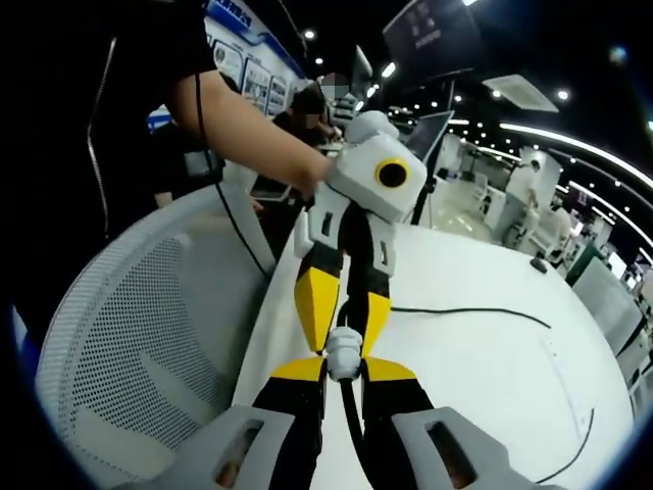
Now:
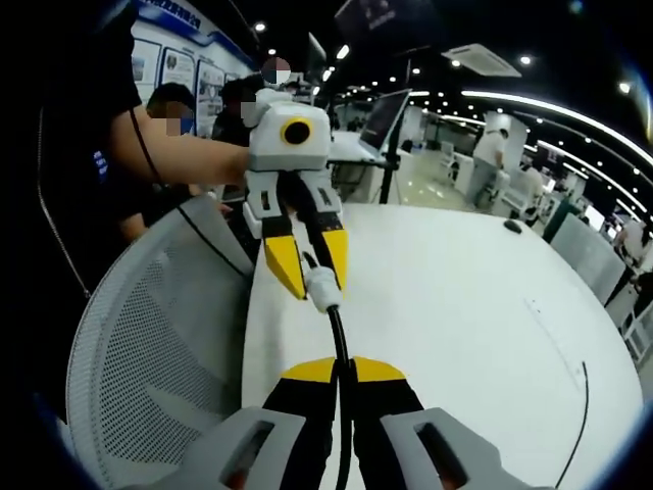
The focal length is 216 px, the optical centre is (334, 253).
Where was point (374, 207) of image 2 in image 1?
[407, 227]
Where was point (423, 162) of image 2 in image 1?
[457, 193]
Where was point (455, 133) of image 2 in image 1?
[490, 166]
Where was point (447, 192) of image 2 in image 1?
[476, 225]
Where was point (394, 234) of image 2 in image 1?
[422, 256]
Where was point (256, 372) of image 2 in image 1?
[257, 370]
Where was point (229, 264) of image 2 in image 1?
[253, 258]
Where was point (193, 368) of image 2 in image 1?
[191, 351]
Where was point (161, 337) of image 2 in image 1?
[164, 312]
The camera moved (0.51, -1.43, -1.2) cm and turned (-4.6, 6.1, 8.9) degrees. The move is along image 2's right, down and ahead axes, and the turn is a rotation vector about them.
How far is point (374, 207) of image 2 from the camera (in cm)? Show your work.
Same point in image 1: (407, 227)
Lens distortion: small
With the camera's turn undone = (407, 227) rotated by (4.6, -6.1, -8.9) degrees = (377, 201)
Shift in y = 201 - 207 = -6 px, too small to triangulate
Depth by eye ≈ 66.6 cm
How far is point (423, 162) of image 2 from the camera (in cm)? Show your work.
Same point in image 1: (457, 193)
Lens distortion: too large to triangulate
Depth by eye ≈ 460.7 cm
